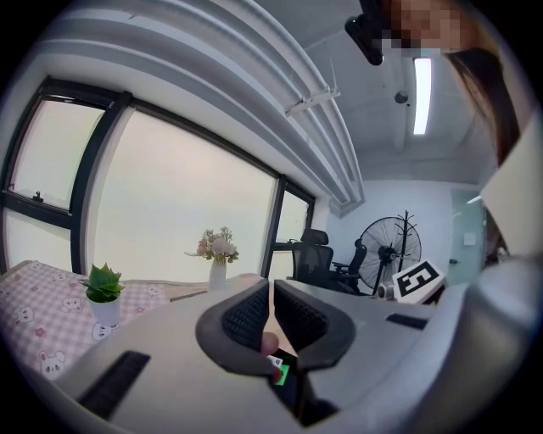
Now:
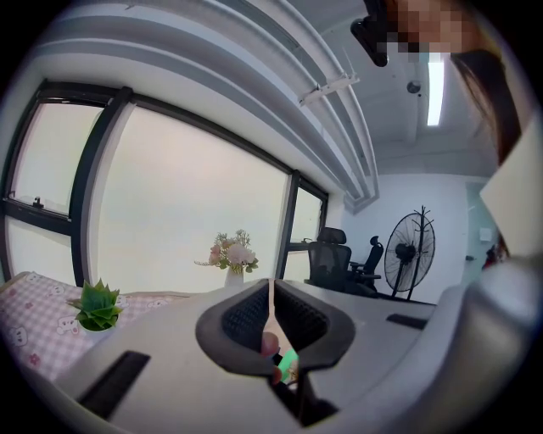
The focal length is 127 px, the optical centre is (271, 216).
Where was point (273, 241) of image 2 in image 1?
[259, 240]
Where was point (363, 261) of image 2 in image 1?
[348, 262]
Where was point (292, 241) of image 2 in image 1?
[277, 241]
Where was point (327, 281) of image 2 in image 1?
[310, 280]
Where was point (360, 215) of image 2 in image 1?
[346, 218]
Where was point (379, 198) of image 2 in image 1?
[365, 203]
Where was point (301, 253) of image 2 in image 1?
[286, 252]
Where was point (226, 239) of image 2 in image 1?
[212, 234]
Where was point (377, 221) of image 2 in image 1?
[361, 224]
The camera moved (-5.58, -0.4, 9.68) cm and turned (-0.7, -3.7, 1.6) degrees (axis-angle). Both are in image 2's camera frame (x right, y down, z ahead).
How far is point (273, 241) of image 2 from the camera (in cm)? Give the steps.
Same point in image 1: (259, 240)
Lens distortion: small
With the camera's turn undone = (259, 240) rotated by (0.7, 3.7, -1.6) degrees = (268, 239)
Parallax in x = 268 - 273 = -5 px, too small to triangulate
Depth: about 138.2 cm
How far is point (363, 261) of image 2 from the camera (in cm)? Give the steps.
Same point in image 1: (348, 262)
Lens distortion: too large to triangulate
Depth: about 220.9 cm
